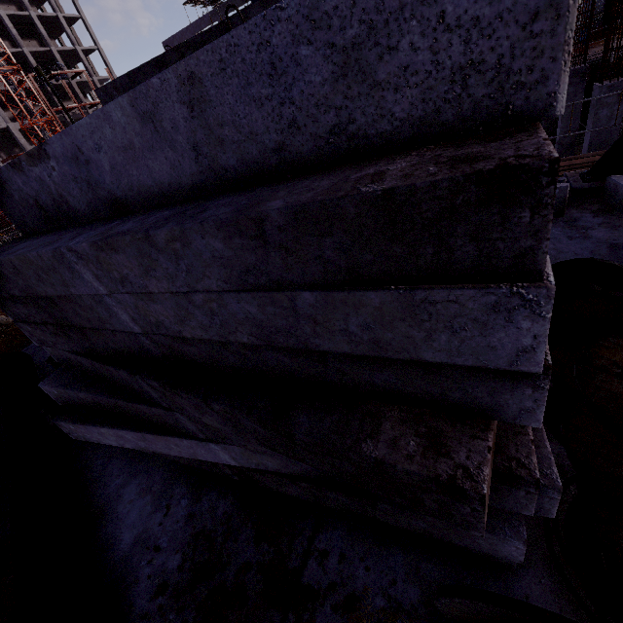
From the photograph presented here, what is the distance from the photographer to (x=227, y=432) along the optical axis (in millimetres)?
2049

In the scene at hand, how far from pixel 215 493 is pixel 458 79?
3.34m

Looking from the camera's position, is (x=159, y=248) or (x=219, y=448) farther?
(x=219, y=448)

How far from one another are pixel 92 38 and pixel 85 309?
244ft

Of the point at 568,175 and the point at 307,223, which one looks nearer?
the point at 307,223

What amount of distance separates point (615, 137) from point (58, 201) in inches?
490

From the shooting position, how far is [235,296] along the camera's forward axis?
129 centimetres

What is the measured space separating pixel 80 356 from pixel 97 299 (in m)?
1.06

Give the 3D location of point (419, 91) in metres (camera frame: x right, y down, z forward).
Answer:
(0.33, -0.68, 0.97)

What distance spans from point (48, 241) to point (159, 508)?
2.49m

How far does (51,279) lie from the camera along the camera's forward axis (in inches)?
75.5

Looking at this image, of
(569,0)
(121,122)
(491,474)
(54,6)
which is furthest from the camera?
(54,6)

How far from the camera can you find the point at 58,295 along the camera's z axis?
201 cm

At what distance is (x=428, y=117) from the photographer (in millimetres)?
994

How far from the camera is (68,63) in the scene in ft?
169

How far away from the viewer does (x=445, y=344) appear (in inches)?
39.0

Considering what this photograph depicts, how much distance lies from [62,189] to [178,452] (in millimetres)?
2140

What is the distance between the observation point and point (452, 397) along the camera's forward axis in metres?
1.17

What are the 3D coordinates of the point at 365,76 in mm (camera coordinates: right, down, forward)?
(174, -756, 1002)

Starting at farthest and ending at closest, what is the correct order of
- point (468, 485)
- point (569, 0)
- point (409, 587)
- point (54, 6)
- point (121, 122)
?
1. point (54, 6)
2. point (409, 587)
3. point (121, 122)
4. point (468, 485)
5. point (569, 0)

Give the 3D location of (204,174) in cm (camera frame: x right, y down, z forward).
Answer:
(-53, -68, 154)

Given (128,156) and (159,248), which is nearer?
(159,248)

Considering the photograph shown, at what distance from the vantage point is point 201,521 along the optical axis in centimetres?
271
